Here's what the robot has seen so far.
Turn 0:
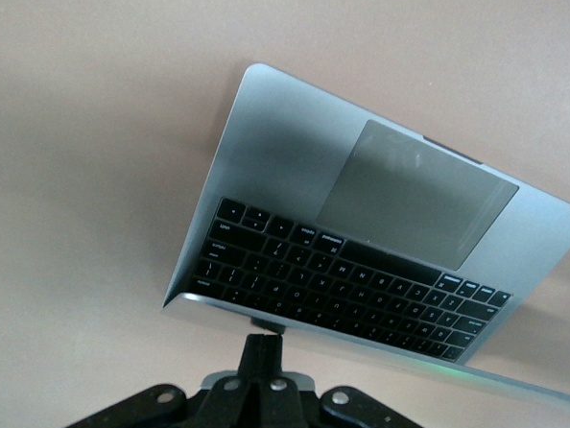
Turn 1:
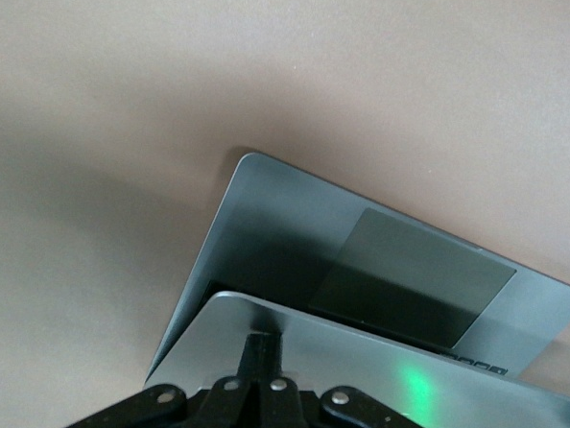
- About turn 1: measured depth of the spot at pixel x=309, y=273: 0.253 metres
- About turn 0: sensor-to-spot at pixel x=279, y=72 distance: 0.226 metres
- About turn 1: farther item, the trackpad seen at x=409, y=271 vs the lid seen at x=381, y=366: the trackpad
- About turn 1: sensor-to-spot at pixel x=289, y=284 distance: 0.255 metres
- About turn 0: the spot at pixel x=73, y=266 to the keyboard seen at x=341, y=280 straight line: 0.211 metres
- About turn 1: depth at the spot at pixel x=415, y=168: 0.233 metres
